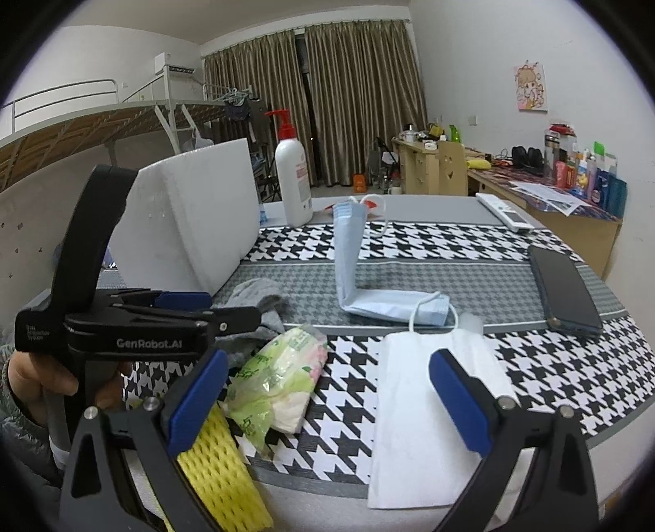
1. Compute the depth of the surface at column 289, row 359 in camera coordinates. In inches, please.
6.2 in
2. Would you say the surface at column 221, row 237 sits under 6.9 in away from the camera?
No
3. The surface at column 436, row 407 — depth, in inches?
4.7 in
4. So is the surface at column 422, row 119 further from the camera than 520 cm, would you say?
No
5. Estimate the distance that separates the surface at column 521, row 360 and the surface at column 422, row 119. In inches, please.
153.5 in
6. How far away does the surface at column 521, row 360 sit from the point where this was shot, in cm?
14.8 cm
